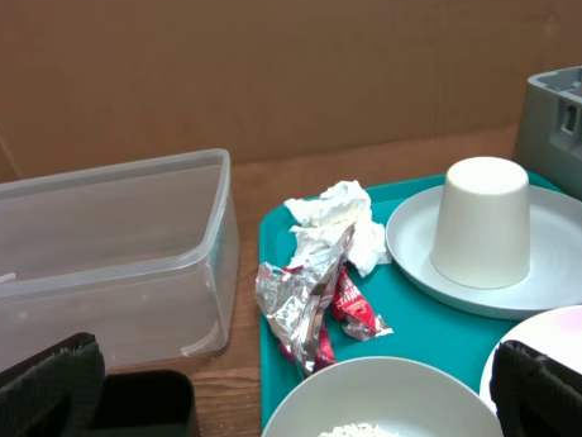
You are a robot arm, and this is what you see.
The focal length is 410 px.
Camera-to-white cup range? Round it. Say it as you would aloud. -> thirty centimetres
Along whichever side is longest, how long is the white cup? Round it. Say it as you would aloud. -> ten centimetres
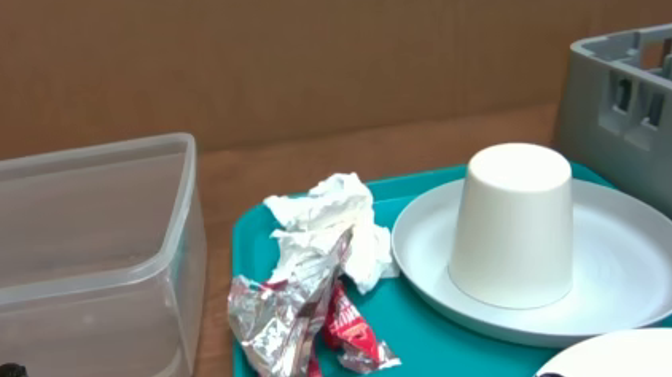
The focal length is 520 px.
Camera-to-foil wrapper near [277, 310] range? Round it. Say it as you would aloud. -> twenty-nine centimetres
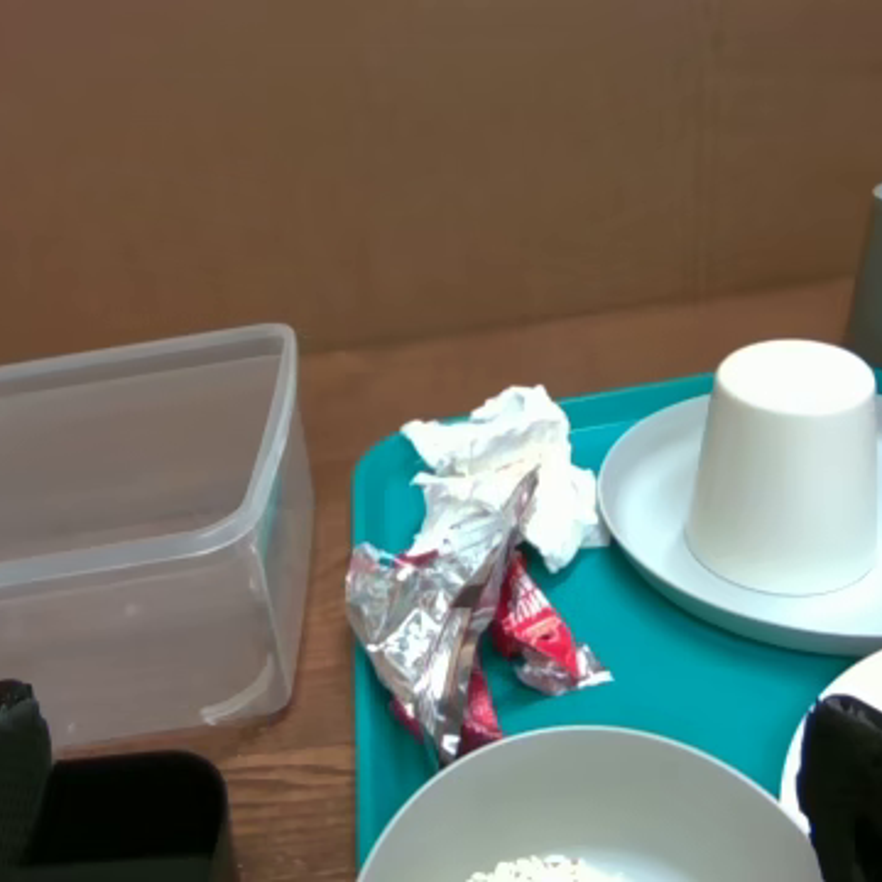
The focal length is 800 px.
Camera-to-white cup range? Round it. Say it as you would aloud. -> thirty-one centimetres
